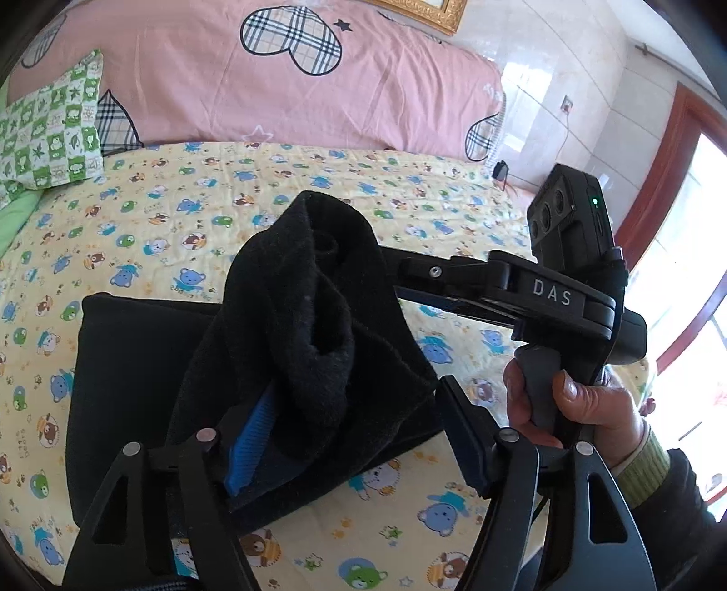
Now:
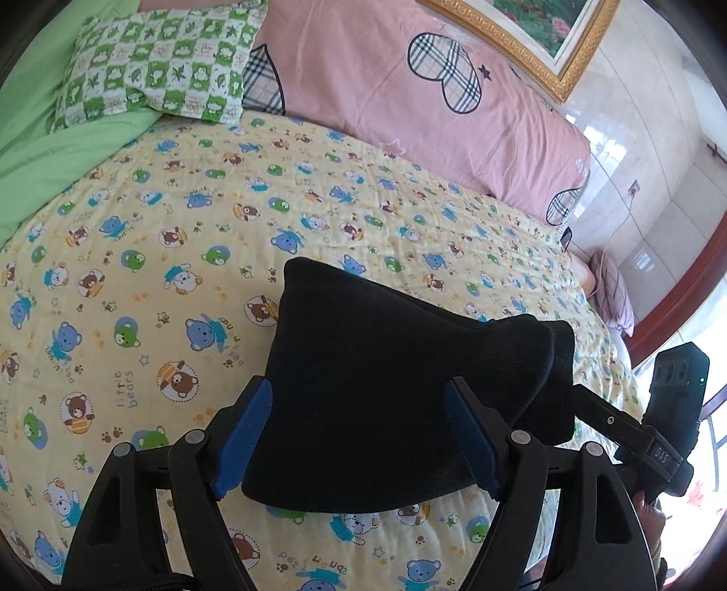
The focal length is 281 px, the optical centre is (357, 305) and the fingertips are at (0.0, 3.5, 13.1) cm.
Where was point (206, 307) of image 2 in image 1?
[62, 362]
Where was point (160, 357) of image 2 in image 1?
[37, 413]
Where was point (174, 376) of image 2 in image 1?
[45, 427]
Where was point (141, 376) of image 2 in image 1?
[29, 431]
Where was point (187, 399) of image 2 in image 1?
[53, 445]
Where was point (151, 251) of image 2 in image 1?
[30, 324]
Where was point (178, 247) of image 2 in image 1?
[46, 314]
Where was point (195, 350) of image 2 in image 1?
[55, 402]
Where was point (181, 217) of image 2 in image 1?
[49, 286]
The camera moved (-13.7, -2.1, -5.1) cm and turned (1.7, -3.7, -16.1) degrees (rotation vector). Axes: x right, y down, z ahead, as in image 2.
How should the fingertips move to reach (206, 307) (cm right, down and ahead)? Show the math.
Same point in image 1: (62, 362)
Lens distortion: too large to triangulate
Depth: about 20.7 cm
Right of the camera: about -12.4 cm
Down from the camera: about 0.1 cm
From the fingertips = (right, down, depth) - fingertips = (-12.4, 0.1, 20.7) - (0.0, 3.5, 13.1) = (-12.4, -3.4, 7.6) cm
Between the fingers? no
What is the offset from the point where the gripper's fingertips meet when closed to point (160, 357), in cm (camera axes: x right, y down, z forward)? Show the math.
Same point in image 1: (37, 413)
Lens distortion: too large to triangulate
Depth: about 16.6 cm
Right of the camera: about -14.4 cm
Down from the camera: about 3.7 cm
From the fingertips = (right, down, depth) - fingertips = (-14.4, 3.7, 16.6) - (0.0, 3.5, 13.1) = (-14.4, 0.2, 3.5) cm
Between the fingers? no
